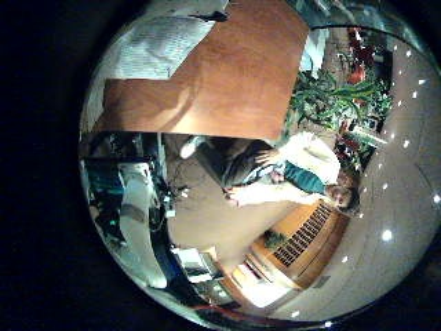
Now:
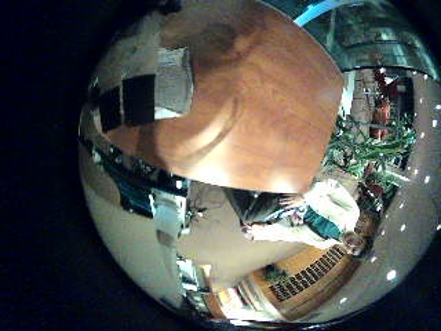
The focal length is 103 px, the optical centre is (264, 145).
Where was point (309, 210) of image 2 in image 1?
[287, 164]
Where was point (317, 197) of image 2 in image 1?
[294, 151]
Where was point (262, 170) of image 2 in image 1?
[218, 109]
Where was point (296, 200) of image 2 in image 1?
[273, 156]
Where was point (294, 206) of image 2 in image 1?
[271, 162]
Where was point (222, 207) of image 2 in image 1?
[204, 183]
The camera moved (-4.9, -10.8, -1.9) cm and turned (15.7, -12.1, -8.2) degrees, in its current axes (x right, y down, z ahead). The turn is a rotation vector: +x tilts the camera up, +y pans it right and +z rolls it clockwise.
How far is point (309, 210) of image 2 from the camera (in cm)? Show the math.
In image 1: (287, 164)
Lens distortion: too large to triangulate
Depth ≈ 68.4 cm
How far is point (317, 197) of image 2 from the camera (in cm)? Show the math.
In image 1: (294, 151)
Lens distortion: too large to triangulate
Depth ≈ 65.1 cm
